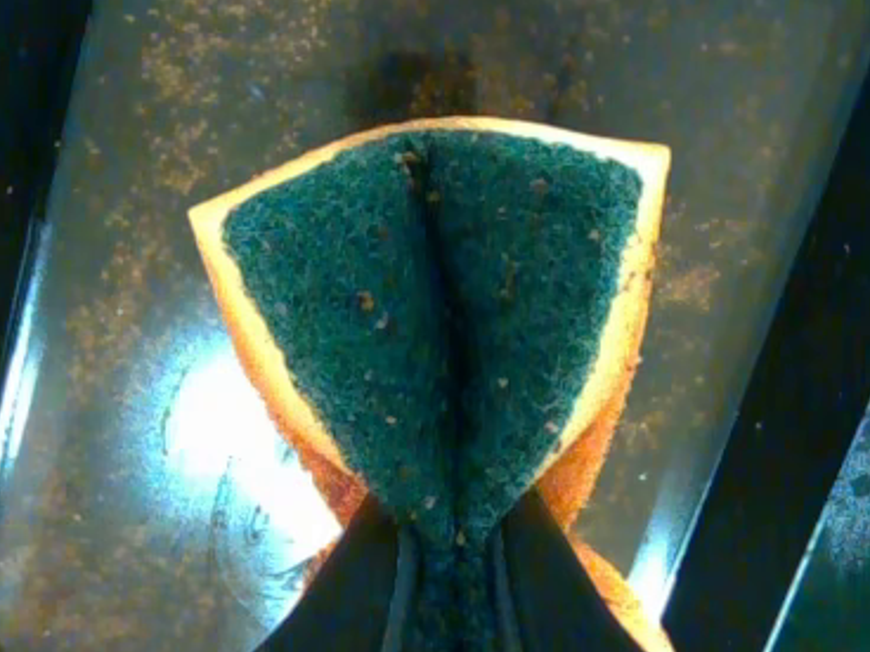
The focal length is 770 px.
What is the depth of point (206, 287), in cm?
17.9
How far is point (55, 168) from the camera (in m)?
0.172
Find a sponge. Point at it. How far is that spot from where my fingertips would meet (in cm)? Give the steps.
Where the fingertips would meet: pixel (443, 505), depth ≈ 9.5 cm
Sponge: pixel (431, 256), depth ≈ 8.9 cm
Forward = object depth - fingertip depth = 8.9 - 9.5 = -0.6 cm
Right of the fingertips ≈ -0.1 cm
Down from the fingertips ≈ -3.1 cm
Distance = √(forward² + right² + down²) = √((-0.6)² + (-0.1)² + (-3.1)²) = 3.2 cm
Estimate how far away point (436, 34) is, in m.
0.173
